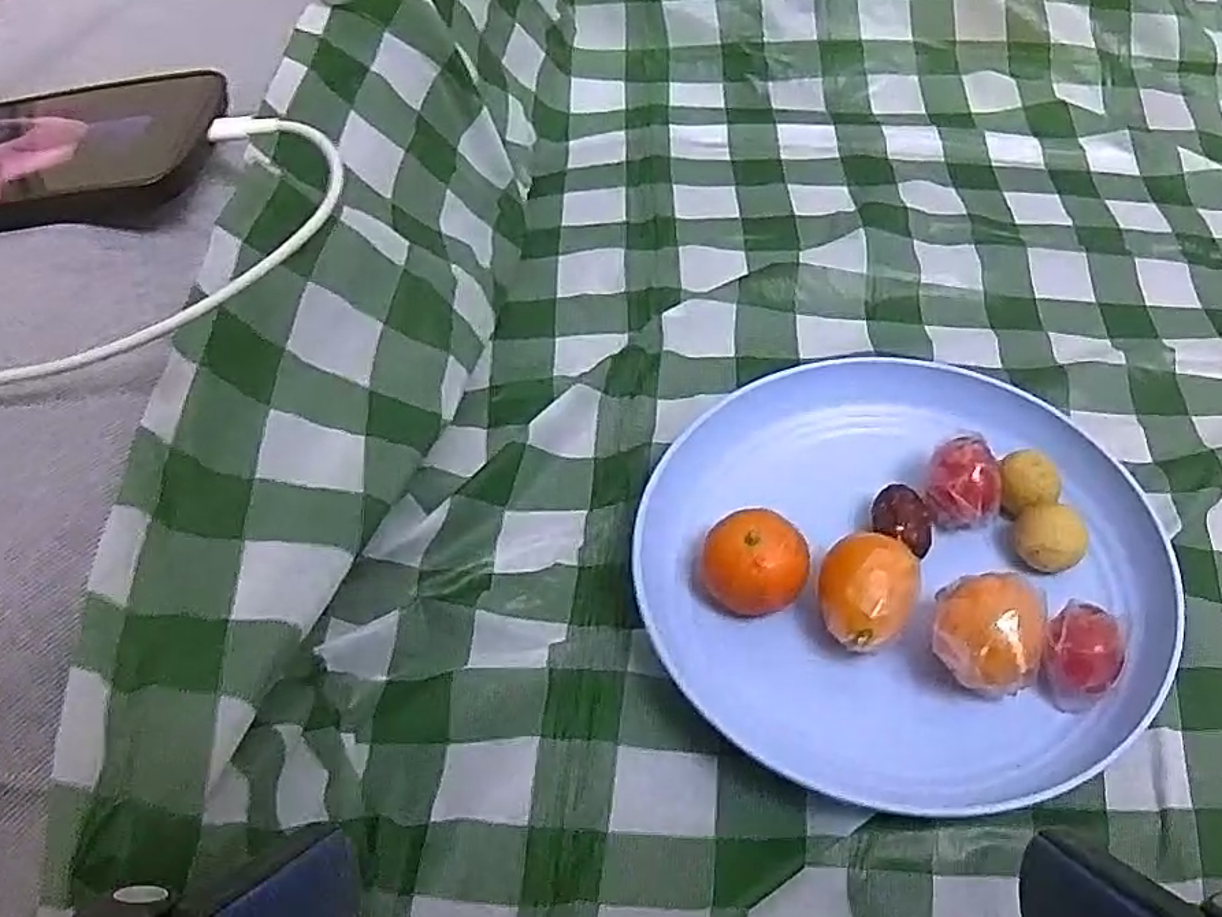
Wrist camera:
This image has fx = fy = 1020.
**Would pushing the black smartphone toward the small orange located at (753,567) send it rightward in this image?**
Yes

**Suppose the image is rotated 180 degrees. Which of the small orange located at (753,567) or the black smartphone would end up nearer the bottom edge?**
The black smartphone

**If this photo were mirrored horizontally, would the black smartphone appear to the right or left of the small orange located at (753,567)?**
Right

